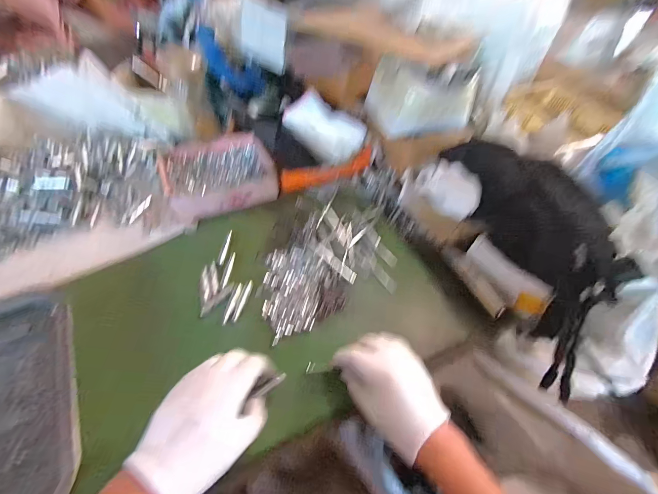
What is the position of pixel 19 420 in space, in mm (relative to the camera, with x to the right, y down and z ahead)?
(-313, 176, 293)

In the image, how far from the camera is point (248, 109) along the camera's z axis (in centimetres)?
57.0

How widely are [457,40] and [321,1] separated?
0.870ft

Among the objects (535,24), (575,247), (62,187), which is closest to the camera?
(575,247)

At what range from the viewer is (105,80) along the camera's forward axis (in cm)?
52.8

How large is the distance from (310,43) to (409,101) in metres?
0.23

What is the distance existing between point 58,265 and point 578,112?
73.50 inches

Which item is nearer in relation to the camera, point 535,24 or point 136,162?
point 136,162

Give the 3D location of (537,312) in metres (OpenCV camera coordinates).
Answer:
(0.281, 0.088, 0.390)

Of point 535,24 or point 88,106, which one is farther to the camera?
point 535,24

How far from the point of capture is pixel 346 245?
46.3cm

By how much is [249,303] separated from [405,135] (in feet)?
1.19

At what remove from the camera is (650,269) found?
1.910 feet

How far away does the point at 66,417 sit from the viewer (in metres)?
0.28

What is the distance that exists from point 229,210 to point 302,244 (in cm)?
14.1

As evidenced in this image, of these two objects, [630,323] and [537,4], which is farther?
[537,4]

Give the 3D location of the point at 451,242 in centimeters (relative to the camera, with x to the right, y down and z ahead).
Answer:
(19.4, -0.7, 45.8)

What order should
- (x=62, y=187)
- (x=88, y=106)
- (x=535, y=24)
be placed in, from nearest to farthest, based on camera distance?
1. (x=62, y=187)
2. (x=88, y=106)
3. (x=535, y=24)

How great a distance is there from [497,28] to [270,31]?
1.03 metres

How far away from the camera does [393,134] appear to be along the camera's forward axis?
1.573ft

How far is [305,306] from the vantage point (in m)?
0.40

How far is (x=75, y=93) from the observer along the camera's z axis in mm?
520

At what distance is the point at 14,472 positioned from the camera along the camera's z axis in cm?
26.7
